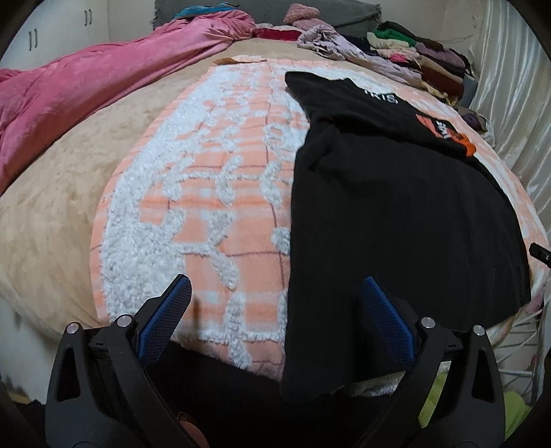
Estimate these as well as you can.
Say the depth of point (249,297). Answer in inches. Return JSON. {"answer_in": 4.8}
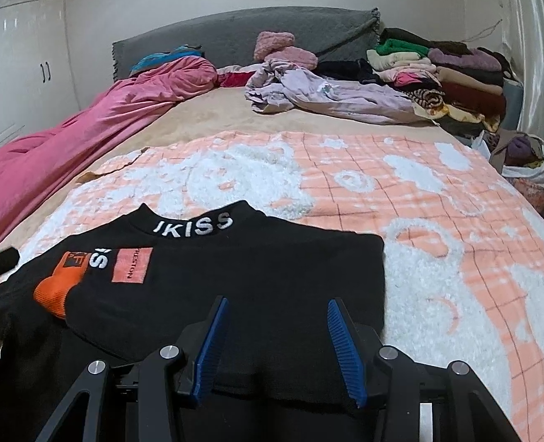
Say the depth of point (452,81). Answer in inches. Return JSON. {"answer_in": 41.8}
